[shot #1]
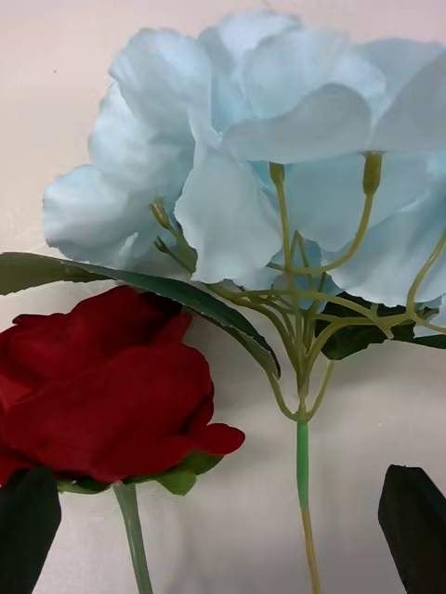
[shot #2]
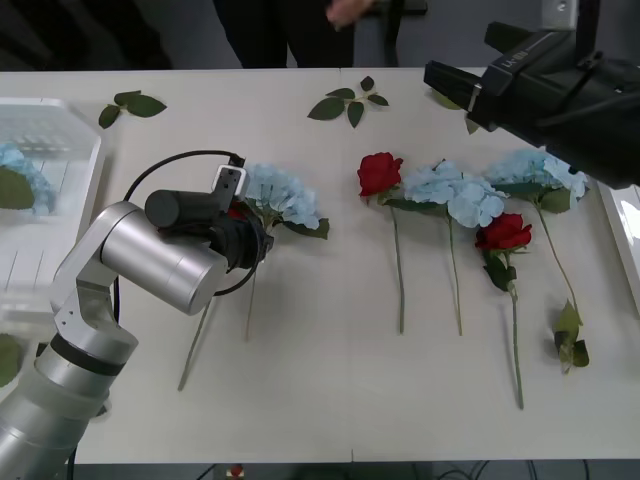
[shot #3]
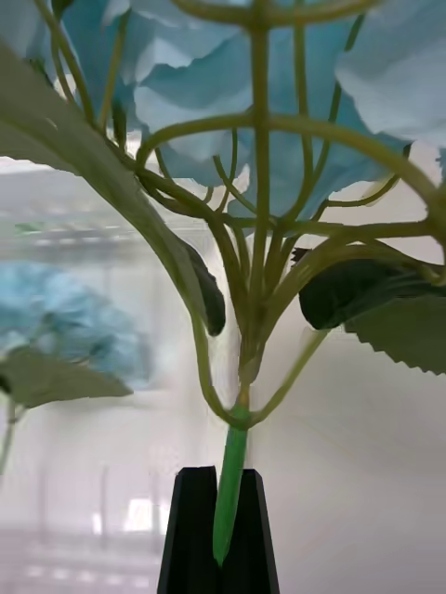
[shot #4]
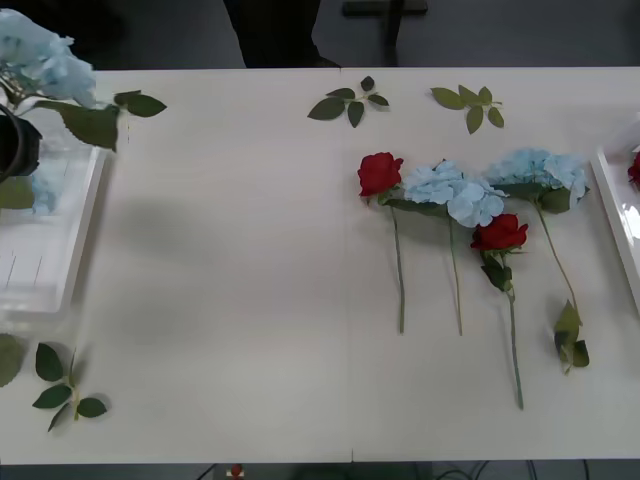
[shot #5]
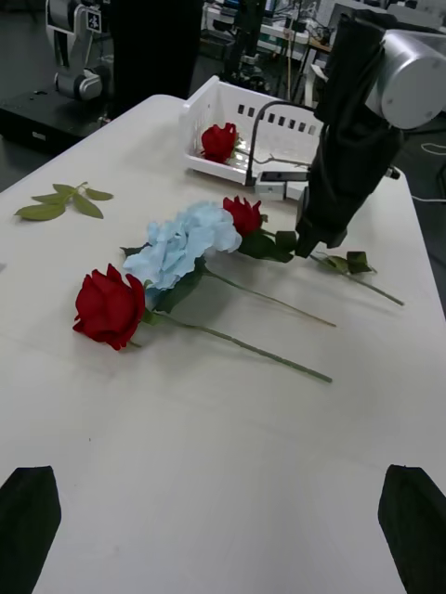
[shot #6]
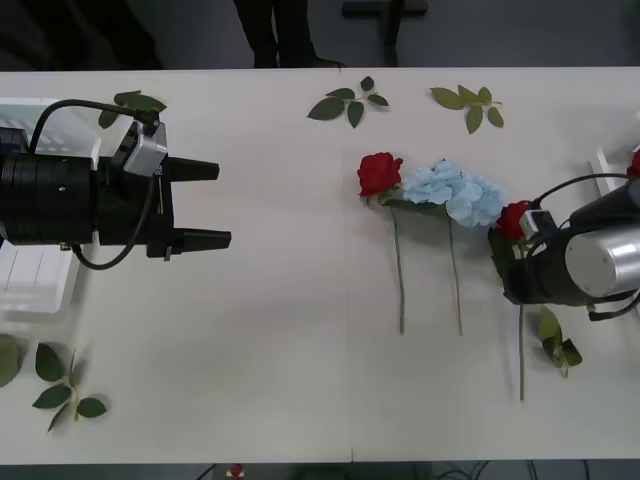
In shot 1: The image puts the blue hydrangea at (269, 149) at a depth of seven centimetres.
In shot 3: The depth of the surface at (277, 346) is thirty-two centimetres.
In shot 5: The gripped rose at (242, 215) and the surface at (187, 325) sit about eighteen centimetres from each other.
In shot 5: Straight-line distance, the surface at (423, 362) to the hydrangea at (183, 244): thirty-six centimetres.
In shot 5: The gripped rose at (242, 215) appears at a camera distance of fifty-one centimetres.
